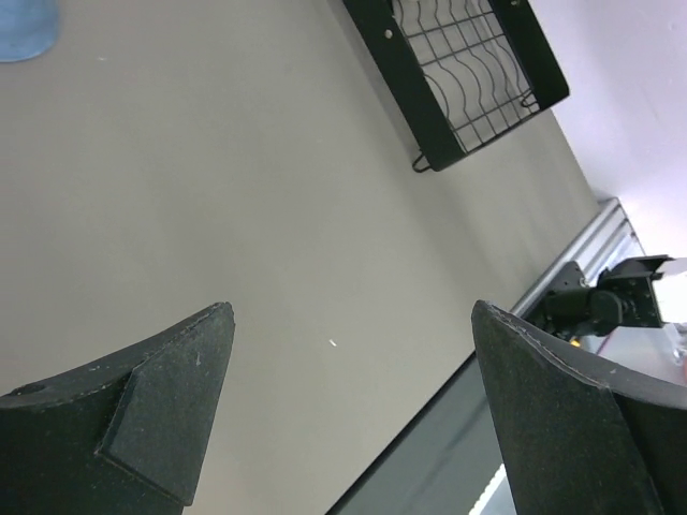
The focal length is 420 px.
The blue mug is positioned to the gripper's left.
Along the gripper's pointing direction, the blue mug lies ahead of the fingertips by 23.2 cm.
